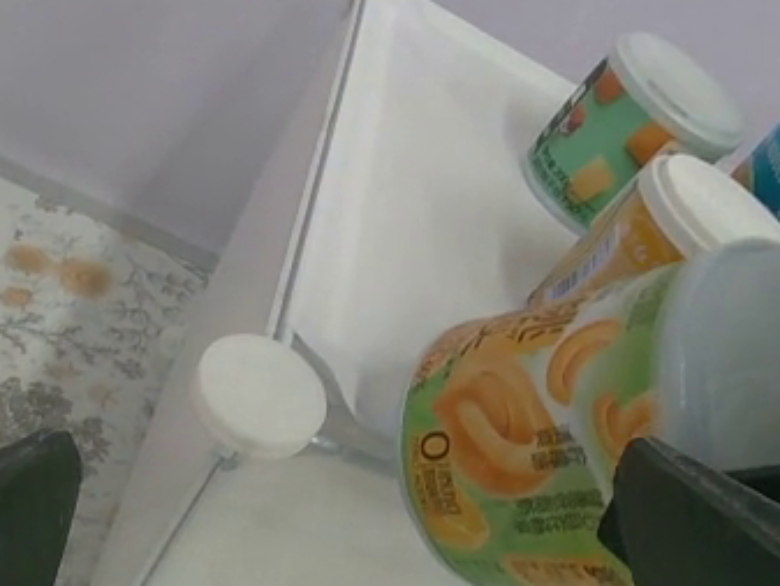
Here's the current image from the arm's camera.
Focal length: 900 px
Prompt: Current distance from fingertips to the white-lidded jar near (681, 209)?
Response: 7.0 inches

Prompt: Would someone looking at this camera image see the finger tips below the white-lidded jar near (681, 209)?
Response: yes

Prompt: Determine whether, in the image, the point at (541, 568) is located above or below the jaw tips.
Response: below

